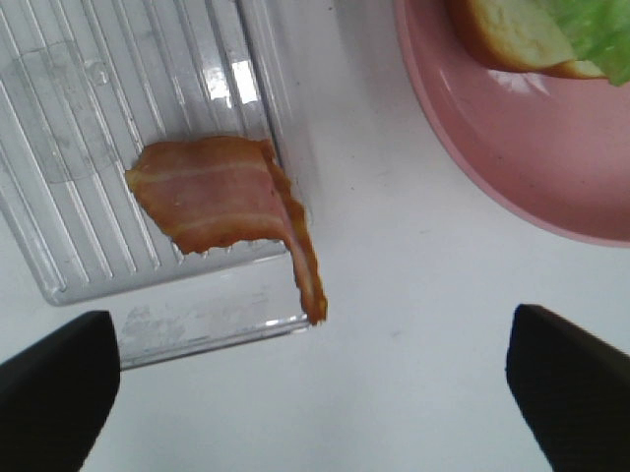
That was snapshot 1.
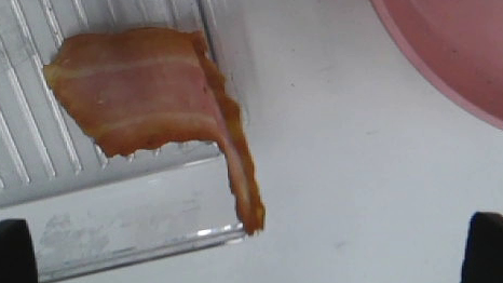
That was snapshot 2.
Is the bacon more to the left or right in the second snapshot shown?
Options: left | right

left

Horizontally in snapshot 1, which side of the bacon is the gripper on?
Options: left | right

right

